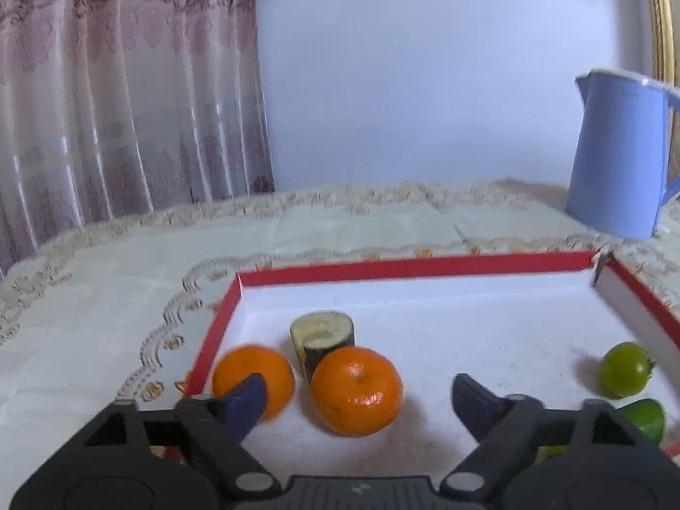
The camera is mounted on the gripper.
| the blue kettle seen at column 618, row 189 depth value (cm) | 37.9 |
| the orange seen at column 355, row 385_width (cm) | 4.2 |
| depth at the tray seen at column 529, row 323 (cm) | 24.9 |
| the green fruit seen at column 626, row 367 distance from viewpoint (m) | 0.170 |
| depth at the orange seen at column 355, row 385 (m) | 0.164 |
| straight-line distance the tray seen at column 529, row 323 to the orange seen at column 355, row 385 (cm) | 15.6 |
